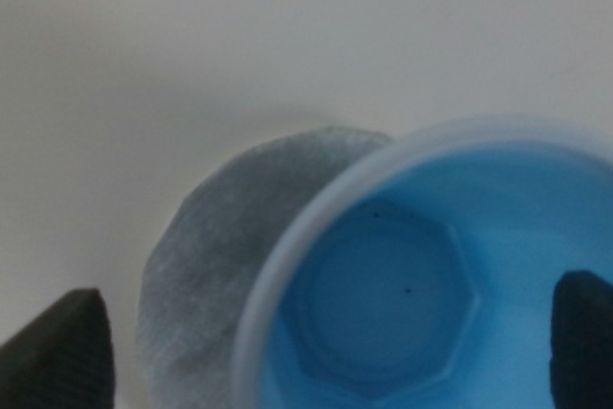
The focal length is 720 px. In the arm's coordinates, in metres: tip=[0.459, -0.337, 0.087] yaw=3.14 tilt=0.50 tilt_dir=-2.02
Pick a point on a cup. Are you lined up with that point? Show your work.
Cup: pixel (393, 336)
Where the gripper would land: (276, 300)
Gap right in the picture ≈ 0.031 m
Gap up in the picture ≈ -0.012 m
Picture right, in the arm's axes = (cos(yaw), sin(yaw)) = (cos(3.14), sin(3.14)) = (-1.000, 0.002)
Picture up, in the arm's axes = (-sin(yaw), cos(yaw)) = (-0.002, -1.000)
Move = gap right × picture right + gap up × picture up = 0.031 × (-1.000, 0.002) + (-0.012) × (-0.002, -1.000) = (-0.031, 0.012) m
Target = tip + move = (0.459, -0.337) + (-0.031, 0.012) = (0.428, -0.325) m
Length of the move = √((-0.031)² + 0.012²) = 0.033 m
Lined up (within 0.02 m)? 0.033 ≥ 0.02, so no
